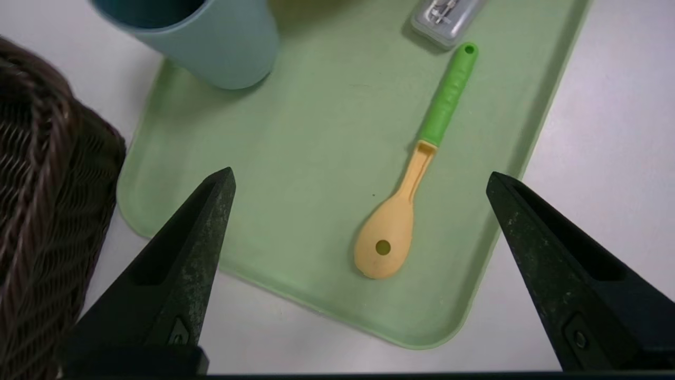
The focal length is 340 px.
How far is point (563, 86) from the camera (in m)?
0.229
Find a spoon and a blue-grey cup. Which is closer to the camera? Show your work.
Spoon: at (385, 236), depth ≈ 22.2 cm
Blue-grey cup: at (217, 35), depth ≈ 16.9 cm
Comparison: 16.9 < 22.2
Answer: blue-grey cup
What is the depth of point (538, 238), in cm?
9.1
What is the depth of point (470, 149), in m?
0.235
